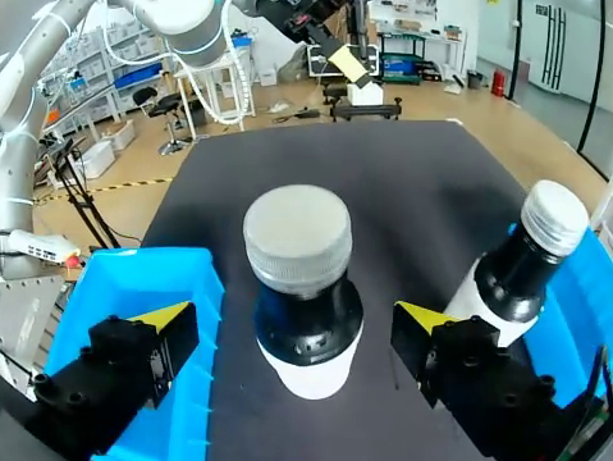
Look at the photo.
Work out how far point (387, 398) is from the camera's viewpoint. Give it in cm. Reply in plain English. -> Point (387, 398) appears at a camera distance of 20.5 cm.
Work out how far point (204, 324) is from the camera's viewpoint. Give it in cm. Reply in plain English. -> Point (204, 324) appears at a camera distance of 23.1 cm.
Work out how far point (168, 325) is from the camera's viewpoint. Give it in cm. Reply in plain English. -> Point (168, 325) appears at a camera distance of 8.5 cm.
